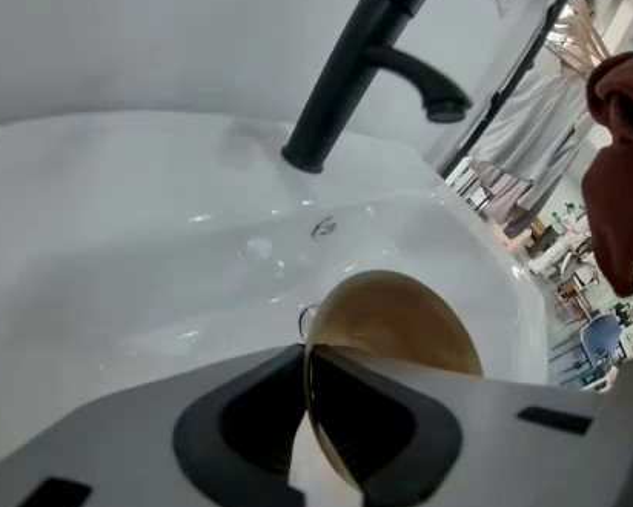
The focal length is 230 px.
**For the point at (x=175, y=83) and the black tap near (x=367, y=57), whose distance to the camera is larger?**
point at (x=175, y=83)

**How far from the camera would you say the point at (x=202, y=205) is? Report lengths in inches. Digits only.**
6

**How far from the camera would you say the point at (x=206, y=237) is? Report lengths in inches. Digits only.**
6

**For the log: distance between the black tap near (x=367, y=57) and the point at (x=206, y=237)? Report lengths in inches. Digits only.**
7

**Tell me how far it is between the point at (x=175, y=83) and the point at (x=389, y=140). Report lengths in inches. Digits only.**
14

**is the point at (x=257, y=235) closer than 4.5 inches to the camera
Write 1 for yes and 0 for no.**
0

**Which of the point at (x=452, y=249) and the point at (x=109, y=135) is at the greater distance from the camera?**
point at (x=452, y=249)

